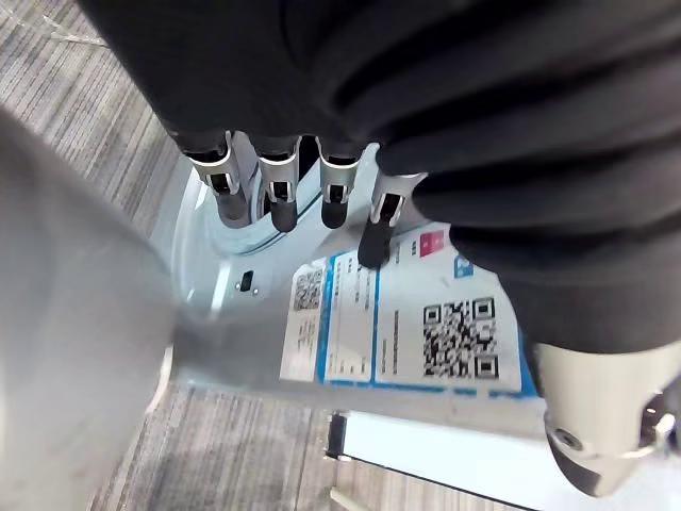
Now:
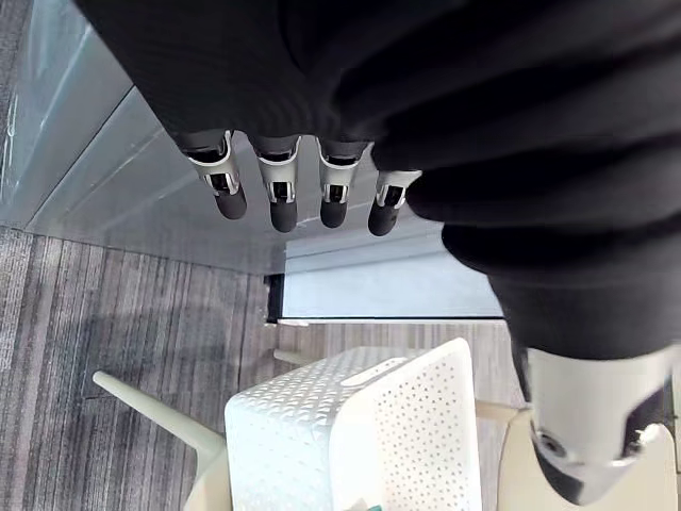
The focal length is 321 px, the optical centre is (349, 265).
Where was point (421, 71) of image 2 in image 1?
on the gripper
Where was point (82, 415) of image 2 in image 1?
out of view
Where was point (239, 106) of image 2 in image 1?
on the gripper
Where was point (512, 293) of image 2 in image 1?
on the gripper
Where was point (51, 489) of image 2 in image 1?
out of view
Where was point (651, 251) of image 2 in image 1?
on the gripper
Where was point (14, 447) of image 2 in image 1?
out of view
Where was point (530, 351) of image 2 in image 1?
on the gripper
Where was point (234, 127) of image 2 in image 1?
on the gripper
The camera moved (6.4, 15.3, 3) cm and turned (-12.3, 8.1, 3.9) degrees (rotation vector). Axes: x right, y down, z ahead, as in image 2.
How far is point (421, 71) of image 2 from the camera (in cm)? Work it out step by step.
Same point in image 1: it moves with the camera, so can't triangulate
Depth ≈ 5.2 cm
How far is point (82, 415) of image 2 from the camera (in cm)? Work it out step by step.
Same point in image 1: out of view, so can't triangulate
Depth ≈ 55.9 cm
